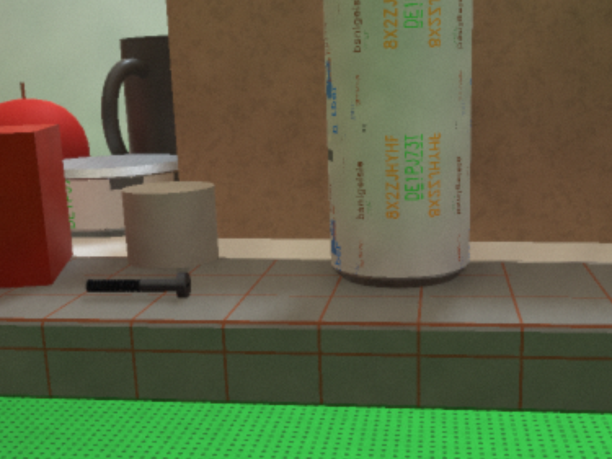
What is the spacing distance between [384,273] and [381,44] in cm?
7.9

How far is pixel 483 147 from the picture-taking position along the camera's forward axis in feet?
1.20

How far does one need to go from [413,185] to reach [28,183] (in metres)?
0.15

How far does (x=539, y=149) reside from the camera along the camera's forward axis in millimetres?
360

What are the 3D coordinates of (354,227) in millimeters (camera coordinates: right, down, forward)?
(18, 0, 296)

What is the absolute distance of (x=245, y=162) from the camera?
39.4cm

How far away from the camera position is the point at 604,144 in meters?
0.35

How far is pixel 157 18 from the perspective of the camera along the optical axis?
2825 millimetres

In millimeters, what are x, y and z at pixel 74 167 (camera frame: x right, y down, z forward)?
(-119, -32, 423)

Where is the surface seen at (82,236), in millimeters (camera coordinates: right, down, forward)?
(-114, 3, 418)

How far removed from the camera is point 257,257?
35.8 cm

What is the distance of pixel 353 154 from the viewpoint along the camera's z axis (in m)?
0.29

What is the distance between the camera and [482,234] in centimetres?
37.3

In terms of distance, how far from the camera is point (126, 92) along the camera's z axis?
1.742 feet
